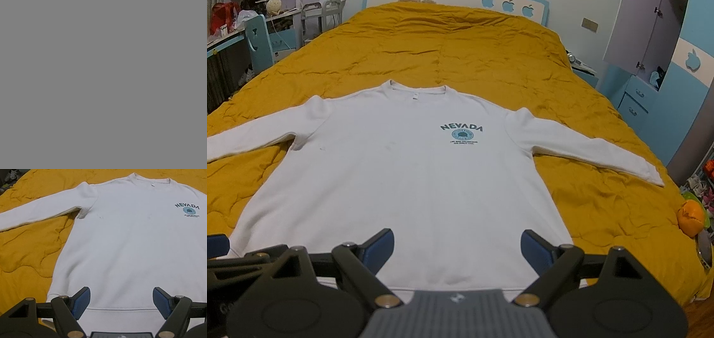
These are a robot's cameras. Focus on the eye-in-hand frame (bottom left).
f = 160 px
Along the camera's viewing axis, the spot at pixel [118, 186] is 64.2 cm out.
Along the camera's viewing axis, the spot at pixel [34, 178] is 76.5 cm out.
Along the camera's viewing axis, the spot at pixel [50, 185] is 70.0 cm out.
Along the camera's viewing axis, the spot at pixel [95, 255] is 39.5 cm out.
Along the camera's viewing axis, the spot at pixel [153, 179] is 68.3 cm out.
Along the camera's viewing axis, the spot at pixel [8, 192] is 69.3 cm out.
